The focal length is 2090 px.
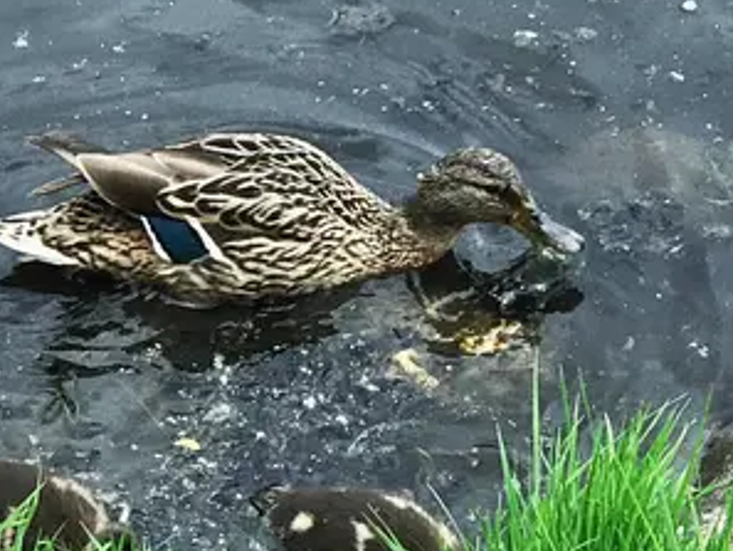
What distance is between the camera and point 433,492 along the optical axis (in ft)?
17.8

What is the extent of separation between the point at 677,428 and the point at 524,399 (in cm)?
43

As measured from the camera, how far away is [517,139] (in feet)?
21.3

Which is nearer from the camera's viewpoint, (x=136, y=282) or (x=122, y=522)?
(x=122, y=522)

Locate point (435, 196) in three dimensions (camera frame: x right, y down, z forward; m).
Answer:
(0.21, -0.23, 6.21)

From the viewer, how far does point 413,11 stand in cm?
683

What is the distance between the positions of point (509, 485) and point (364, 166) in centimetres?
291

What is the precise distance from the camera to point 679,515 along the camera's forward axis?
3785 mm

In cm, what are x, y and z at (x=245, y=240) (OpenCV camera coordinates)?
(-36, -10, 619)

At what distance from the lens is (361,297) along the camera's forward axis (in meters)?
6.32

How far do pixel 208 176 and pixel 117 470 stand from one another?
3.52 ft

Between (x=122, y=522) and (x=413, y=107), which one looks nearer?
(x=122, y=522)

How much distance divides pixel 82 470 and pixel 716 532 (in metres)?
2.11

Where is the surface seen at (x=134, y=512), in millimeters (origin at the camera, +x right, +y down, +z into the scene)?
(-591, 603, 5291)

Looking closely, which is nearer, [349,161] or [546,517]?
[546,517]

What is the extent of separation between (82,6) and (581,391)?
229 cm

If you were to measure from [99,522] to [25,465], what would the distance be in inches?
10.7

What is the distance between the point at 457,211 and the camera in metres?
6.20

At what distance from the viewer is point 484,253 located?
6.51m

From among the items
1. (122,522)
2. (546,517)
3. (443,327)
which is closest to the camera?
(546,517)

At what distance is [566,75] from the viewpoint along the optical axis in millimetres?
6636

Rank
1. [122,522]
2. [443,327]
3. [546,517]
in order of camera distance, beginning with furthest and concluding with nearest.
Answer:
[443,327], [122,522], [546,517]

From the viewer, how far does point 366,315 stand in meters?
6.23
